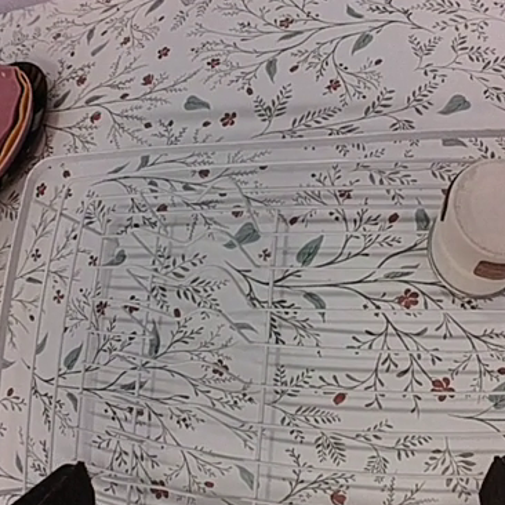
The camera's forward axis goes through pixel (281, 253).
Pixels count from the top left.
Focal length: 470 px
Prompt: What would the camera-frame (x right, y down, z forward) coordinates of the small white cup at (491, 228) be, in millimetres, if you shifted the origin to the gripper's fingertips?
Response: (118, -66, 155)

